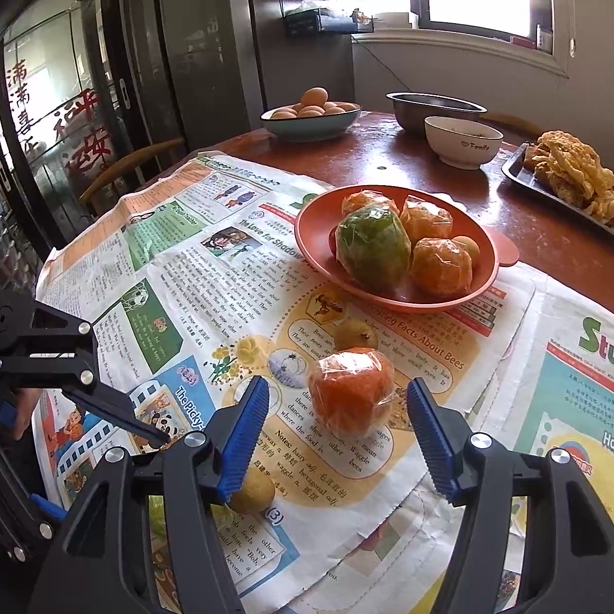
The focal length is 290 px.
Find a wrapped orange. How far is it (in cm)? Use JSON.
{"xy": [351, 396], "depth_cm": 11.5}
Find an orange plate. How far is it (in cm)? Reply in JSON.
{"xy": [302, 226], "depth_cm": 21.5}
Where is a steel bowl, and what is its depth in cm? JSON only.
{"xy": [435, 108], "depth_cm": 35.7}
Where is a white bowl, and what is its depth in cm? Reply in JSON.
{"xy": [463, 142], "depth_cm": 29.2}
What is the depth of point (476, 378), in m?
0.15
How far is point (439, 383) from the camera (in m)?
0.15
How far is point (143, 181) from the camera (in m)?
1.37
